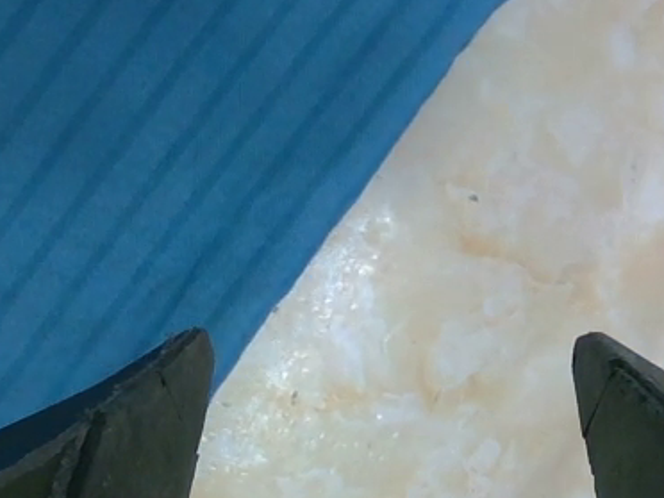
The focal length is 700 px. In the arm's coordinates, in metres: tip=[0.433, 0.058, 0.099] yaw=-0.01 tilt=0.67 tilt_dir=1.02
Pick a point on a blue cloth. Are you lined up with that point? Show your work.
Blue cloth: at (143, 116)
Where the gripper would land if it went straight down: (318, 271)
Error right in the image ≈ -0.042 m
Error up in the image ≈ 0.047 m
Image right, in the arm's axes = (cos(yaw), sin(yaw)) = (cos(-0.01), sin(-0.01)) = (1.000, -0.010)
Image up, in the arm's axes = (-sin(yaw), cos(yaw)) = (0.010, 1.000)
Move = error right × image right + error up × image up = -0.042 × (1.000, -0.010) + 0.047 × (0.010, 1.000) = (-0.042, 0.047) m
Target = tip + move = (0.433, 0.058) + (-0.042, 0.047) = (0.391, 0.105) m
Length of the move = √((-0.042)² + 0.047²) = 0.063 m
Lined up (within 0.02 m)? 0.063 ≥ 0.02, so no
